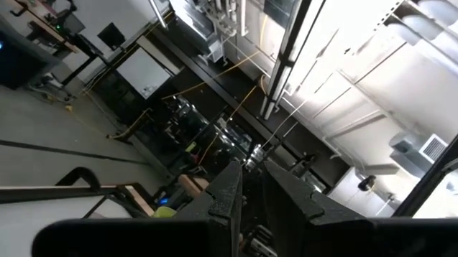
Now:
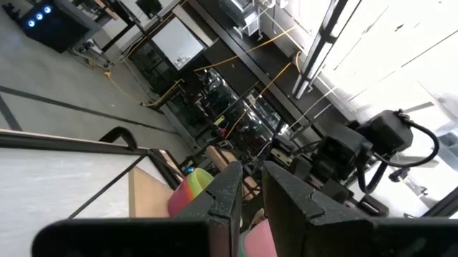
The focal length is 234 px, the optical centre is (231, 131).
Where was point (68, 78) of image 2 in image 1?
[23, 115]
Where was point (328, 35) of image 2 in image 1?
[287, 60]
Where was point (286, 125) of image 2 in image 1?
[258, 146]
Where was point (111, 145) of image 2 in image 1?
[69, 188]
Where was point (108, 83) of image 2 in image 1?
[70, 117]
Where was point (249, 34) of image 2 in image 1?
[214, 60]
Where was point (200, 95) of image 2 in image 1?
[170, 123]
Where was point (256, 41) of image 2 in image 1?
[221, 67]
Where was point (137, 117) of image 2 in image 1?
[103, 150]
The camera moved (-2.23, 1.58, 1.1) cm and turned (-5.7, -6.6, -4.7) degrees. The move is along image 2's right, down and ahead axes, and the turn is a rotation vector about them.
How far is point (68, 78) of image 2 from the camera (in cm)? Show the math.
Same point in image 1: (23, 115)
Lens distortion: small
With the camera's turn undone = (23, 115) rotated by (5.7, 6.6, 4.7) degrees = (67, 79)
Disparity in x = 67 - 68 = -1 px, too small to triangulate
Depth ≈ 252.0 cm
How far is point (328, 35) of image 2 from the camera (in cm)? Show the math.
Same point in image 1: (287, 60)
Lens distortion: small
With the camera's turn undone = (287, 60) rotated by (5.7, 6.6, 4.7) degrees = (326, 37)
Disparity in x = 326 - 328 = -2 px, too small to triangulate
Depth ≈ 226.3 cm
